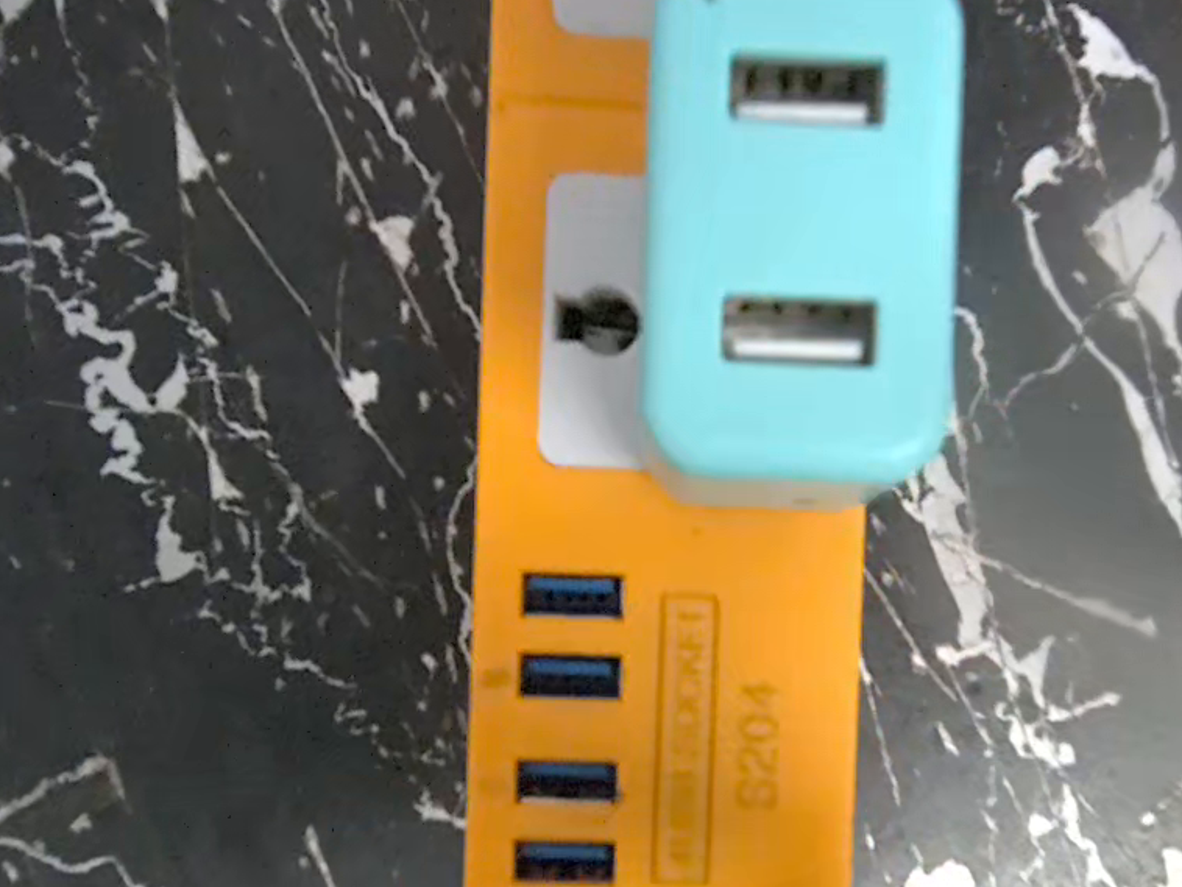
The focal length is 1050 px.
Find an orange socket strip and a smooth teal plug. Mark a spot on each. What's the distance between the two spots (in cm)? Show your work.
Orange socket strip: at (668, 629), depth ~ 12.6 cm
Smooth teal plug: at (803, 175), depth ~ 8.1 cm
Gap in the image plane ~ 3.7 cm
Depth gap = 12.6 - 8.1 = 4.5 cm
Straight-line distance = sqrt(gap in the image plane**2 + depth gap**2) = sqrt(3.7**2 + 4.5**2) = 5.8 cm
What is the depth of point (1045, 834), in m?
0.162
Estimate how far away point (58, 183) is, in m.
0.150
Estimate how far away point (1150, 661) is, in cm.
16.3
